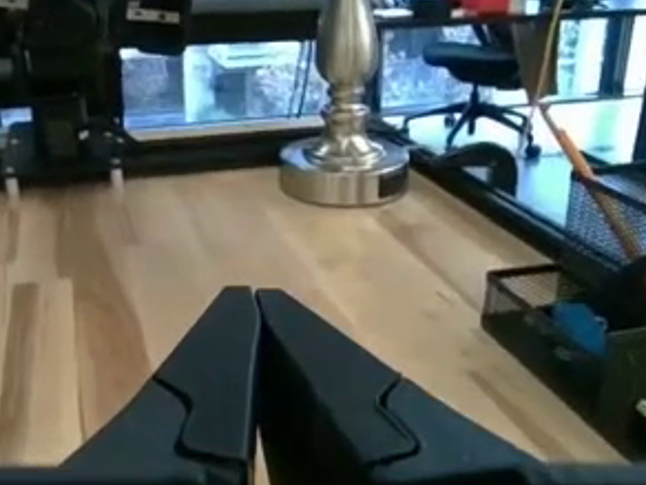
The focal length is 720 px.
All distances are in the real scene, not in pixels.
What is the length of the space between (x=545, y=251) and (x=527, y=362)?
0.17 m

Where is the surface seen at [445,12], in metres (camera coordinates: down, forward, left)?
(-0.788, 2.505, -0.408)

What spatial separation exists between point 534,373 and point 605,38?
12.773 feet

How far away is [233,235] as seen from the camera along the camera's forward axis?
0.60m

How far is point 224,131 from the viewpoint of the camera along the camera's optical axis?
812 mm

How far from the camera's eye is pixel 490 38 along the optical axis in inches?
131.50

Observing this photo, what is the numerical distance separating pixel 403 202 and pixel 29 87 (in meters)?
0.38

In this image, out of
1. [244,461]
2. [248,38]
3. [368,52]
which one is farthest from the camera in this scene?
[248,38]

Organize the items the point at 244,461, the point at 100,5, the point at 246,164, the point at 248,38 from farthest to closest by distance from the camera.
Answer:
the point at 248,38, the point at 246,164, the point at 100,5, the point at 244,461

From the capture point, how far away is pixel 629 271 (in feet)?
1.47

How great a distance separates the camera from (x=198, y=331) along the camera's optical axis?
8.8cm

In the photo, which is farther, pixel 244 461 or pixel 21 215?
pixel 21 215

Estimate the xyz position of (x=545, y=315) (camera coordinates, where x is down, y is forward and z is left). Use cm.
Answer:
(4.1, 44.2, -12.4)

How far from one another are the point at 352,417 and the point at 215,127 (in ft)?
2.60

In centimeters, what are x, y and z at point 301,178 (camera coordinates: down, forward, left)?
(-6.1, 68.3, 2.2)

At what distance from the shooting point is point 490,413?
406 mm

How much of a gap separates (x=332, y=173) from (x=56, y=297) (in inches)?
11.32

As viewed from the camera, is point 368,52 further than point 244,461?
Yes

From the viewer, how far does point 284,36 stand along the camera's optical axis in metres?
1.05

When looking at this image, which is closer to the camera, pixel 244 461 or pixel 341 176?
pixel 244 461

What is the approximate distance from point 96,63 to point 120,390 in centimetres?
39.8

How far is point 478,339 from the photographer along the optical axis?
47.1 cm

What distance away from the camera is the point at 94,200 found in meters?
0.67
